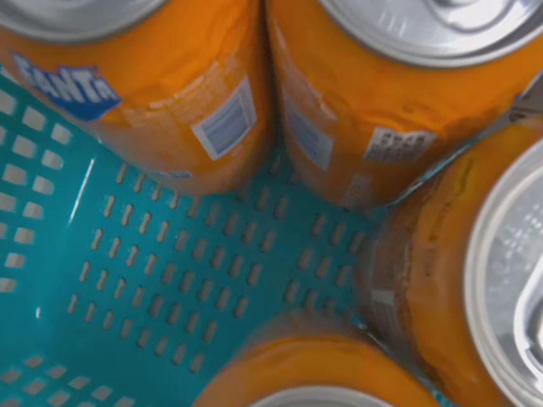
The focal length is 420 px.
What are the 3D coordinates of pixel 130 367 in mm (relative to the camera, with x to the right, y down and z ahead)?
(-63, 69, 179)

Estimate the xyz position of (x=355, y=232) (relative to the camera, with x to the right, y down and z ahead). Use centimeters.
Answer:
(3.7, 1.3, 18.4)

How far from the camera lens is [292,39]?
91 mm

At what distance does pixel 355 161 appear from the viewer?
0.378 ft

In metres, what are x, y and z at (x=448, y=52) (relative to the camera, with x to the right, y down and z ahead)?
(0.030, -0.023, 0.078)

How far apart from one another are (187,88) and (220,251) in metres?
0.101

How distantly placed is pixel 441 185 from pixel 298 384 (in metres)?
0.051

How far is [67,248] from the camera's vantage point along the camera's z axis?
187mm

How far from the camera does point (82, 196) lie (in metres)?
0.190

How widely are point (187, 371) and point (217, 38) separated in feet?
0.443

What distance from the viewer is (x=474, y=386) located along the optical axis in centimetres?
7.8

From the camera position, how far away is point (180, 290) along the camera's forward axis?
18.5 cm

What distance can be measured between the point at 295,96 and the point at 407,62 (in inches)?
1.25

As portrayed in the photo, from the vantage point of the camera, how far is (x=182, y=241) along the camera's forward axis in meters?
0.190

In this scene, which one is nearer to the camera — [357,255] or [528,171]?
[528,171]

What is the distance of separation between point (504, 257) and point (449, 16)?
0.040m

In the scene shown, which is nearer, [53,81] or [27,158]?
[53,81]

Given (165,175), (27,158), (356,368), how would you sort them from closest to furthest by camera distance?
1. (356,368)
2. (165,175)
3. (27,158)

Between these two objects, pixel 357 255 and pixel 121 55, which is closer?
pixel 121 55

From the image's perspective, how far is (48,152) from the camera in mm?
177

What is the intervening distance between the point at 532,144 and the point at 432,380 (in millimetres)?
50

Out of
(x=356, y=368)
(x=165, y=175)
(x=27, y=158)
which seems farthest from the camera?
(x=27, y=158)

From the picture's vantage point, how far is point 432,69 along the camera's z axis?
80 millimetres
